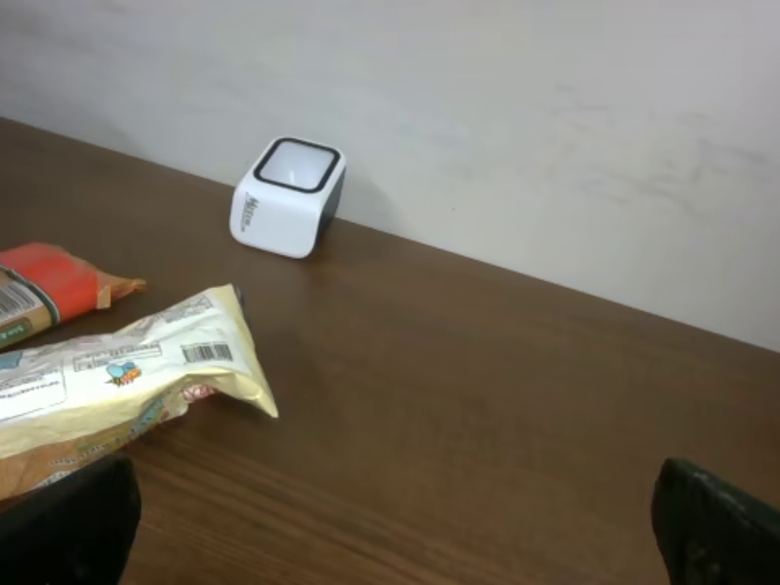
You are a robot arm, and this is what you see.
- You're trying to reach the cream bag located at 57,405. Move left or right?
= left
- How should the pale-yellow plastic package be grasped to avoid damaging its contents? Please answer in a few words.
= Gently, without squeezing hard.
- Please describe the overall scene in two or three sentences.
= A dark brown wooden surface stands against a pale wall with faint grey markings. Two packages lie on the left, one pale yellow and one red and brown, while a white box-shaped device with a dark-framed window sits near the wall. Dark gripper fingers are visible at the lower left and lower right edges.
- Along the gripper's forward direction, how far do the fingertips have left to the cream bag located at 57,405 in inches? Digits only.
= 5.3
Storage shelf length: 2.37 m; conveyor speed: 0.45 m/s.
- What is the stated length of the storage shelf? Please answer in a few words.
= 2.37 m
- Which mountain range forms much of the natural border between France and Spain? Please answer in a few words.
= The Pyrenees.
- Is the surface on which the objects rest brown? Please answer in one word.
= Yes
